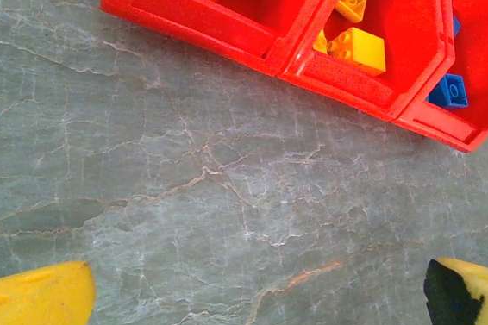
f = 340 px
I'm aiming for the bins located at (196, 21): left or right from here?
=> left
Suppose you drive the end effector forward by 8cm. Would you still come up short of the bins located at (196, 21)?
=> yes
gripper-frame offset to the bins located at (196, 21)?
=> 3.8cm left, then 5.3cm up, then 15.2cm forward
